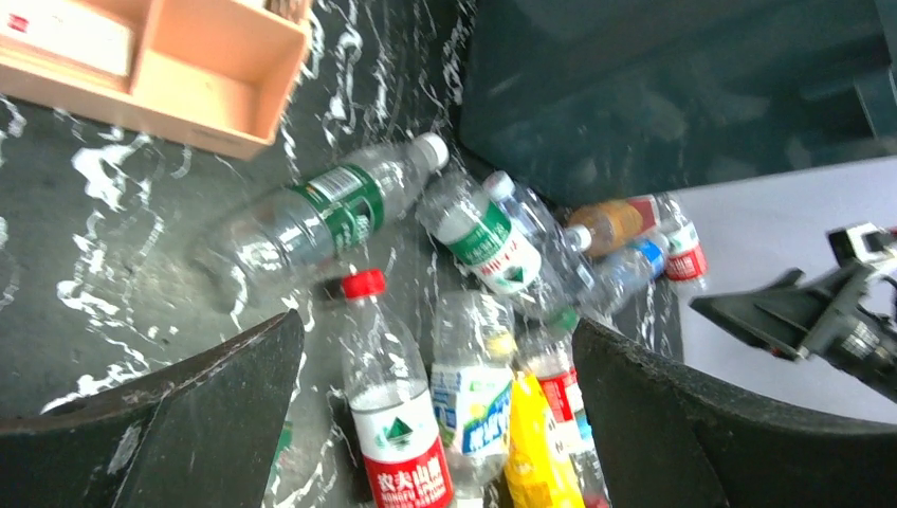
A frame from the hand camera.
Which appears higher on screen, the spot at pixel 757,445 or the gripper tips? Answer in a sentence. In the picture, the gripper tips appear higher than the spot at pixel 757,445.
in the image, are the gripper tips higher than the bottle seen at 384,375 Yes.
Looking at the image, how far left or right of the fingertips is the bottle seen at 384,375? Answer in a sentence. For the fingers to line up with the bottle seen at 384,375, the hand should shift 3.9 cm left.
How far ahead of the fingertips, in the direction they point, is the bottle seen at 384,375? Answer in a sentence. The bottle seen at 384,375 lies ahead of the gripper tips, along the gripper axis, by 6.9 cm.
